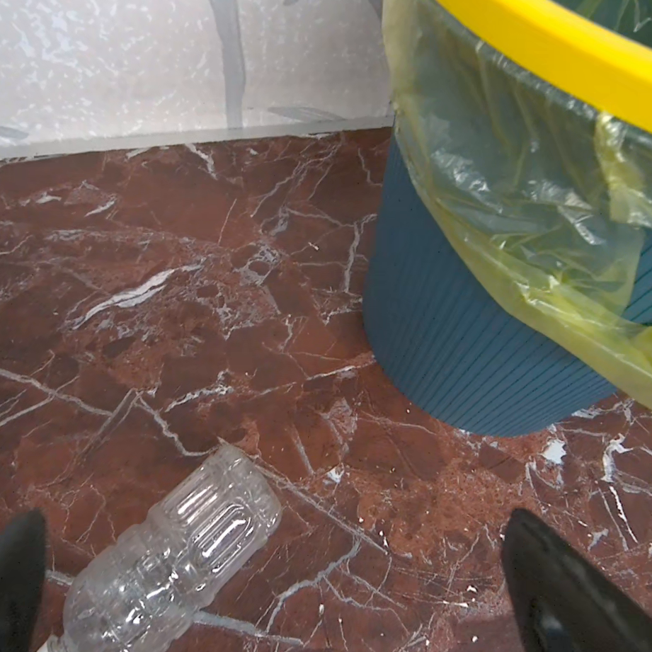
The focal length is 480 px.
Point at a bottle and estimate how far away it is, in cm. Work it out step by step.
Location: (156, 577)
Endpoints: (106, 549), (187, 628)
Span in pixels = sqrt((187 - 106)^2 + (628 - 549)^2) = 113 px
Real span: about 6.2 cm
Distance from the camera = focal length * real span / span in pixels = 480 * 6.2 / 113 = 26.3 cm
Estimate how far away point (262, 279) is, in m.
0.45
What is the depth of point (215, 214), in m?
0.49
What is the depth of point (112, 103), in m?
0.54
